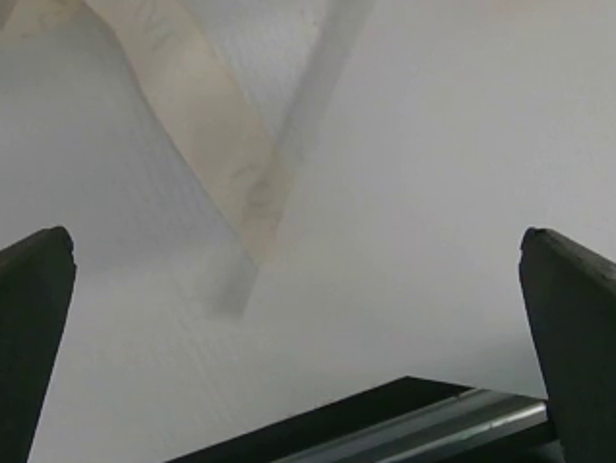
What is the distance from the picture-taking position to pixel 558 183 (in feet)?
0.873

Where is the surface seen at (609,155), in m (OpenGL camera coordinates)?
(0.105, 0.027, -0.264)

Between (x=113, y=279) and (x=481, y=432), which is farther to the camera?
(x=481, y=432)

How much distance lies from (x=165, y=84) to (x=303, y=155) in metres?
0.051

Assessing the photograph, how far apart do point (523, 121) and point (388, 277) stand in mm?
72

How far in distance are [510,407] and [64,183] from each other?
0.201 m

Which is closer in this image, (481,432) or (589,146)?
(589,146)

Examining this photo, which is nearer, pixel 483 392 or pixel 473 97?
pixel 473 97

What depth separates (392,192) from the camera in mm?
256

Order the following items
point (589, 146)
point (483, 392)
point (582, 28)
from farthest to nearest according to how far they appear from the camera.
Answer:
point (483, 392), point (589, 146), point (582, 28)

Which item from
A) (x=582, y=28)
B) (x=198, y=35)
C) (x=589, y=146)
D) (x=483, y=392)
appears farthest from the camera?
(x=483, y=392)

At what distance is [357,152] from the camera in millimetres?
246

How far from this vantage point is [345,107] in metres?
0.237

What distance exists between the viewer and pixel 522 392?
317 millimetres

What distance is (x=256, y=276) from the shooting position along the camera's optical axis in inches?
10.41

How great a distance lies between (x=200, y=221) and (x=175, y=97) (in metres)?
0.045

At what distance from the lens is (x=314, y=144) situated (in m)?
0.242

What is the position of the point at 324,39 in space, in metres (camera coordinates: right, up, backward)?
(0.005, 0.058, -0.225)

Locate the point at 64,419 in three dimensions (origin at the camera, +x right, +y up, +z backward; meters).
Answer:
(-0.088, -0.068, -0.282)

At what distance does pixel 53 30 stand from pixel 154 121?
0.039 metres

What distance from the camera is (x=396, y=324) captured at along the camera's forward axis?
28.7 centimetres

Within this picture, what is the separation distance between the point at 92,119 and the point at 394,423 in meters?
0.177

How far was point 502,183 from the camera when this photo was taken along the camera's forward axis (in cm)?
26.2
